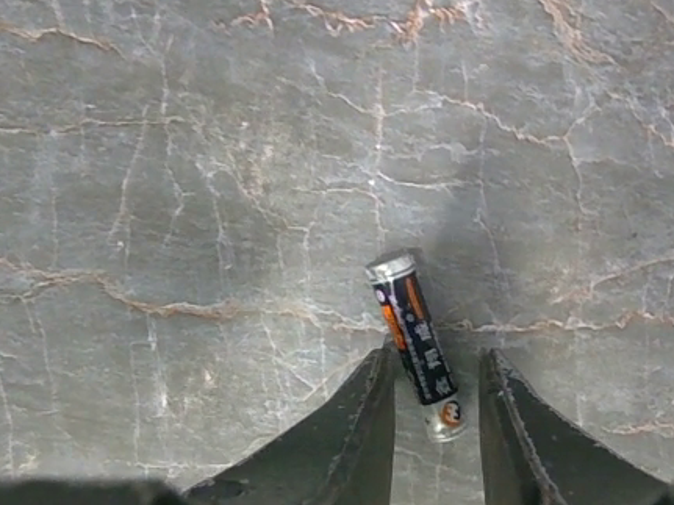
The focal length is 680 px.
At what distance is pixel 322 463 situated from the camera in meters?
0.085

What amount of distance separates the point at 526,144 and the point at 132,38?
8.5cm

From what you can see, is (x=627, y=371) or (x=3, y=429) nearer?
(x=627, y=371)

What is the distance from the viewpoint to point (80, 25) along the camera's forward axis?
0.497 feet

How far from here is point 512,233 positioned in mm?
144

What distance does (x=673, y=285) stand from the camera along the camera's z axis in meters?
0.141

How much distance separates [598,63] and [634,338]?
2.39 inches

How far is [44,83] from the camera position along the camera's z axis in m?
0.155

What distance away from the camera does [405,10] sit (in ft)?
0.464

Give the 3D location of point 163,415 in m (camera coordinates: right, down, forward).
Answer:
(-0.039, 0.038, 0.162)

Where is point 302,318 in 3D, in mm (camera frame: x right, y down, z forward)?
(-7, 15, 154)

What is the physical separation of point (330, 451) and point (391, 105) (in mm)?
80

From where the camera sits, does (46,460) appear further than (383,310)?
Yes

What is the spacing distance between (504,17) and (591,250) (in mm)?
53

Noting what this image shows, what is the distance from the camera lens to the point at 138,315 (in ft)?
0.522

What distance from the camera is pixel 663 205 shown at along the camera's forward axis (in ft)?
0.455

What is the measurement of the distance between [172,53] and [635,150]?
0.100 metres

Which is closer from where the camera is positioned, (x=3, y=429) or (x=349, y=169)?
(x=349, y=169)

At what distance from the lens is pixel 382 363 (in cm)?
13.4

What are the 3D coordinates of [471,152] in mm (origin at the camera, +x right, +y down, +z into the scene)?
(29, -21, 143)

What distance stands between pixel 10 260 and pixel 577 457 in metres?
0.131
